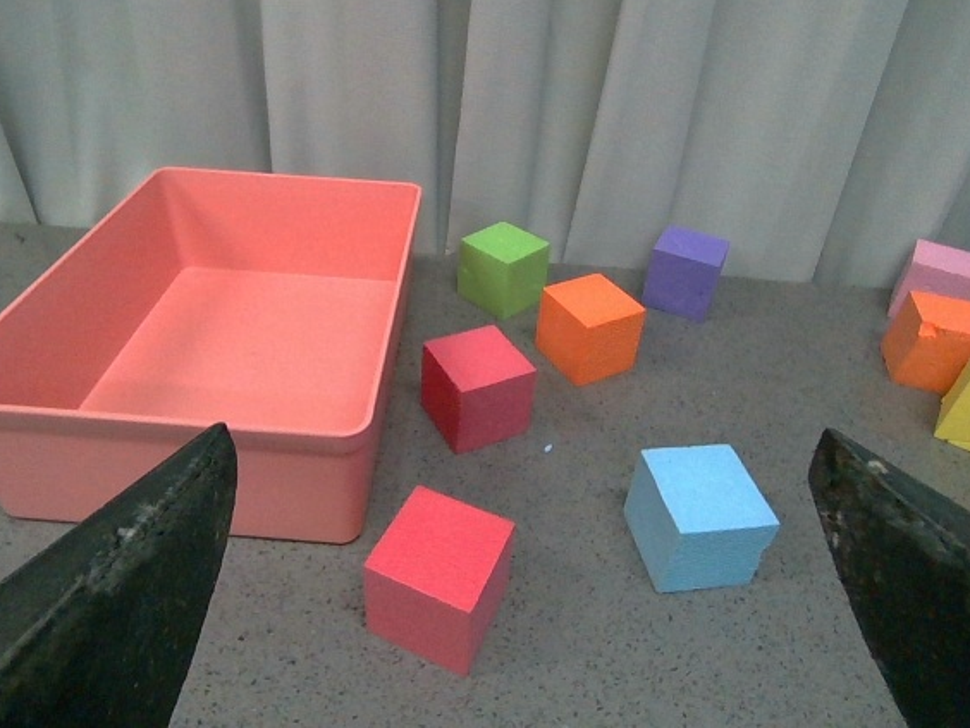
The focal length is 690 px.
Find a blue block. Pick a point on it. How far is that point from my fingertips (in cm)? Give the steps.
Where the fingertips would meet: at (524, 450), depth ≈ 10.2 cm
Blue block: at (702, 522), depth ≈ 37.7 cm
Forward = object depth − fingertip depth = 37.7 − 10.2 = 27.5 cm
Right of the fingertips ≈ 12.7 cm
Down from the fingertips ≈ 9.0 cm
Distance = √(forward² + right² + down²) = √(27.5² + 12.7² + 9.0²) = 31.6 cm
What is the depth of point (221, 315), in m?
0.617
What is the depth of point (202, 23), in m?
0.631
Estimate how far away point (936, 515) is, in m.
0.079
